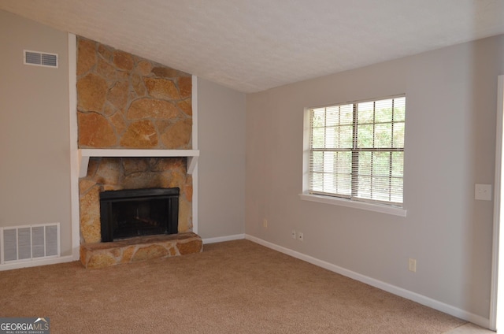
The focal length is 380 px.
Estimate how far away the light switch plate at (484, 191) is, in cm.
288.9
